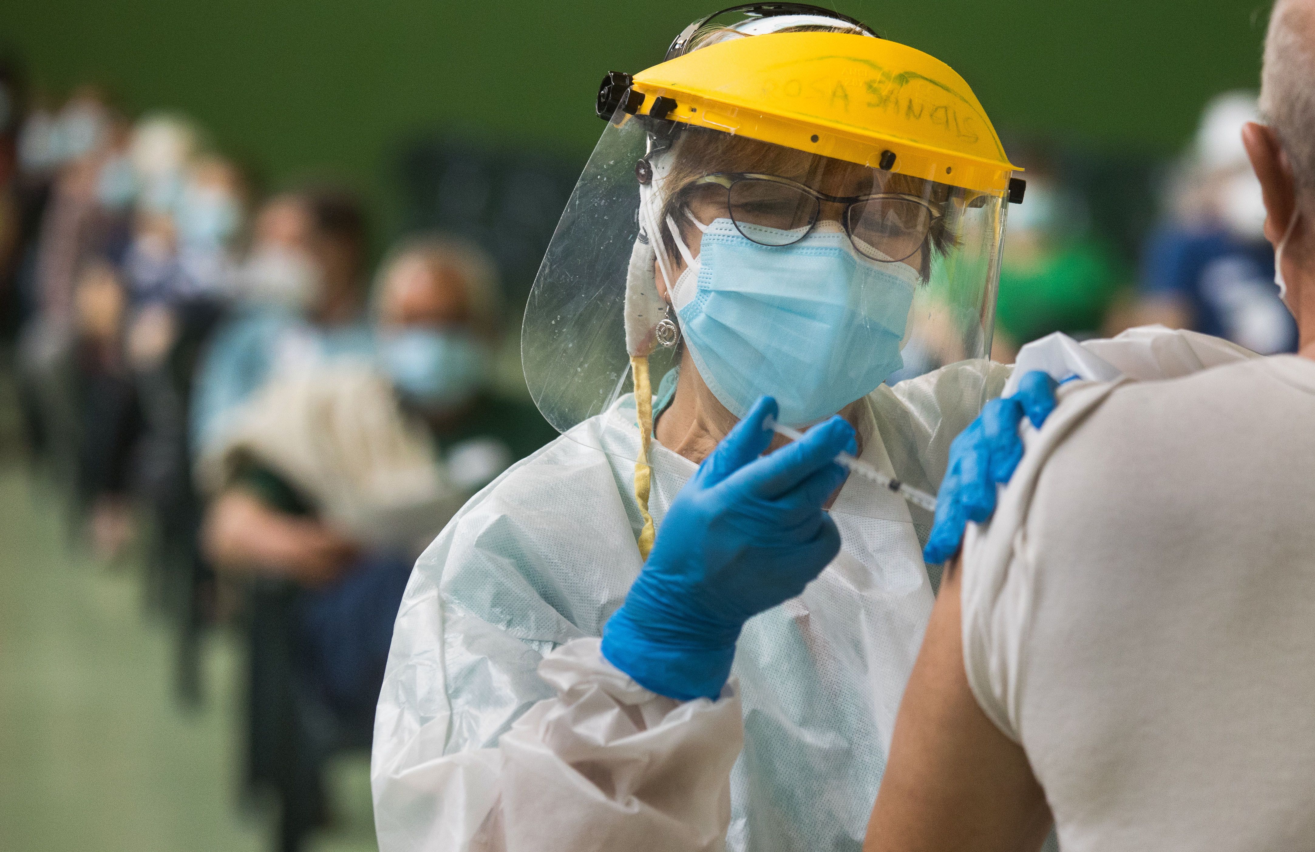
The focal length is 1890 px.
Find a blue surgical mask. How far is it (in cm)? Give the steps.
Pixel: (793, 321)
Edge pixels: (675, 305), (904, 332)
Apparent span = sqrt((904 - 675)^2 + (332 - 305)^2) = 231 px
Actual span ≈ 12.0 cm
Distance = focal length * actual span / apparent span = 1890 * 12.0 / 231 = 98.2 cm
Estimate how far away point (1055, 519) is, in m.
0.75
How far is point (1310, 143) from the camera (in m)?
0.78
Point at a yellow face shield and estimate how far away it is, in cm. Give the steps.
Pixel: (771, 233)
Edge pixels: (522, 351), (988, 126)
Apparent span = sqrt((988 - 522)^2 + (351 - 126)^2) = 517 px
Actual span ≈ 27.1 cm
Distance = focal length * actual span / apparent span = 1890 * 27.1 / 517 = 99.1 cm
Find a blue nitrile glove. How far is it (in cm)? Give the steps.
Pixel: (729, 555)
Edge pixels: (639, 681), (831, 418)
Apparent span = sqrt((831 - 639)^2 + (681 - 418)^2) = 326 px
Actual span ≈ 15.1 cm
Distance = focal length * actual span / apparent span = 1890 * 15.1 / 326 = 87.5 cm
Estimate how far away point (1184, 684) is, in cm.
75.0
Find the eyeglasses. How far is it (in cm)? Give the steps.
Pixel: (804, 209)
Edge pixels: (685, 191), (930, 230)
Apparent span = sqrt((930 - 685)^2 + (230 - 191)^2) = 248 px
Actual span ≈ 13.0 cm
Distance = focal length * actual span / apparent span = 1890 * 13.0 / 248 = 99.1 cm
